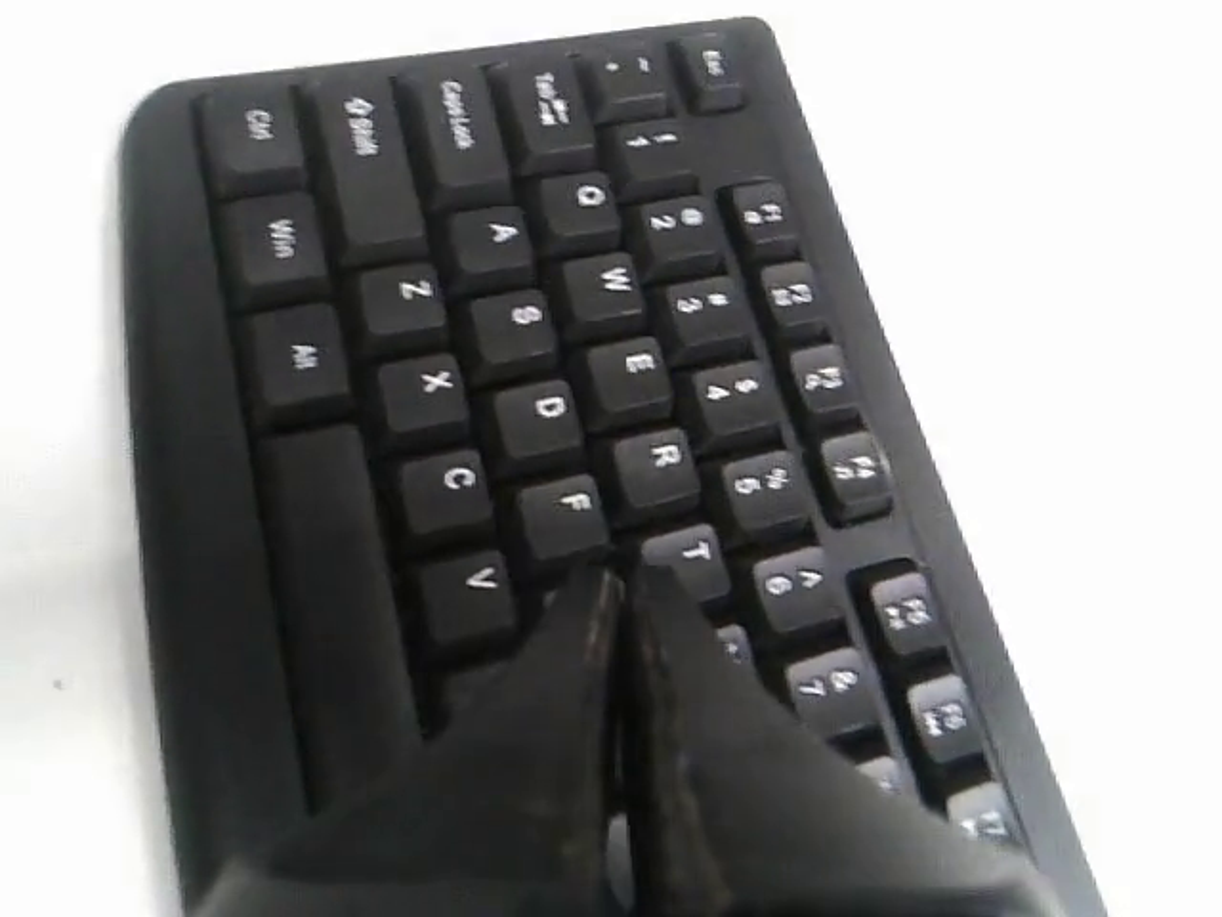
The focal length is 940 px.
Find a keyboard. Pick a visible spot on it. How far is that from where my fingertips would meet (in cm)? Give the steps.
Where the fingertips would meet: pixel (622, 683), depth ~ 12.0 cm
Keyboard: pixel (489, 319), depth ~ 17.7 cm
Ahead = object depth - fingertip depth = 17.7 - 12.0 = 5.7 cm
Right of the fingertips ~ -2.4 cm
Down from the fingertips ~ -5.2 cm
Straight-line distance = sqrt(ahead**2 + right**2 + down**2) = sqrt(5.7**2 + (-2.4)**2 + (-5.2)**2) = 8.1 cm
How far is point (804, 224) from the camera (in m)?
0.20
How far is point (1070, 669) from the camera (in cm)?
19.9
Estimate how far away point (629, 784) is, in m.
0.11
